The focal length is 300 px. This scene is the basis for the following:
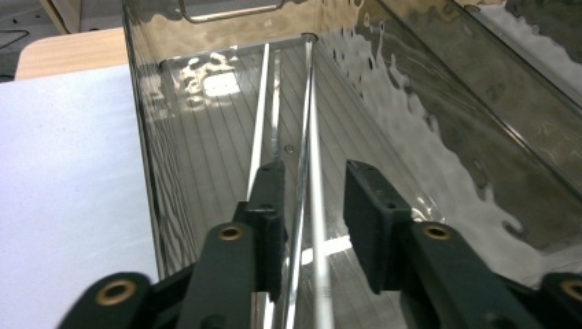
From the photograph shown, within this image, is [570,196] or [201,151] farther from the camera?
[201,151]

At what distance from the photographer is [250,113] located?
0.746ft

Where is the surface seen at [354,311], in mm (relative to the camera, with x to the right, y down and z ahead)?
(33, 76, 152)

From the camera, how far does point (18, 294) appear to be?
150mm

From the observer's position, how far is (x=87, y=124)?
0.708 ft

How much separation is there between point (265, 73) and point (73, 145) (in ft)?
0.50

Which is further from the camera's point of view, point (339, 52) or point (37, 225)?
point (339, 52)

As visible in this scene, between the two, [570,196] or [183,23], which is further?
[183,23]

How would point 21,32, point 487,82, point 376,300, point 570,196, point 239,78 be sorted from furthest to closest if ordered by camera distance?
point 21,32 → point 239,78 → point 487,82 → point 376,300 → point 570,196

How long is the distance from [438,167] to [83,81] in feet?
0.90

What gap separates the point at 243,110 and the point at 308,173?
0.07 m

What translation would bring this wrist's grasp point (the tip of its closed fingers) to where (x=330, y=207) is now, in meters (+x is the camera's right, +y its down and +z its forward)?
(0.015, 0.021, 0.073)

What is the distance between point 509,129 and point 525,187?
27 millimetres

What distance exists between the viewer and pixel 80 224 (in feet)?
0.57

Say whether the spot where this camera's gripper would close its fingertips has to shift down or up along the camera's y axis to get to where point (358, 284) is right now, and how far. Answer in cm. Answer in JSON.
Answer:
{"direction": "down", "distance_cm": 5.9}

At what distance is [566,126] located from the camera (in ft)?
0.48

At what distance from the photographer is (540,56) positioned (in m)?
0.28

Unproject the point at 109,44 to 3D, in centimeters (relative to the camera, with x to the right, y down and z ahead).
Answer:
(-18.0, -11.9, 29.3)

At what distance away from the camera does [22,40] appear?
1.28 m

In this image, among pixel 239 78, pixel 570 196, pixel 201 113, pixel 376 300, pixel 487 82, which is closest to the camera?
pixel 570 196

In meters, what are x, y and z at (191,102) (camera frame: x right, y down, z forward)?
(-0.076, -0.048, 0.231)

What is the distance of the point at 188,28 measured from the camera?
0.25 meters

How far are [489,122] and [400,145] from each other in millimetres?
70

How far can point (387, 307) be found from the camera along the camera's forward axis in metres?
0.15

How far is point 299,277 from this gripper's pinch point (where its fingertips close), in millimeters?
72

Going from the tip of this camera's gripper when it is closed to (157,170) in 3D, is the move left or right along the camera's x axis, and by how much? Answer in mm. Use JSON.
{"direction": "left", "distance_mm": 65}

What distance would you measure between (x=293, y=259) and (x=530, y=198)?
0.12m
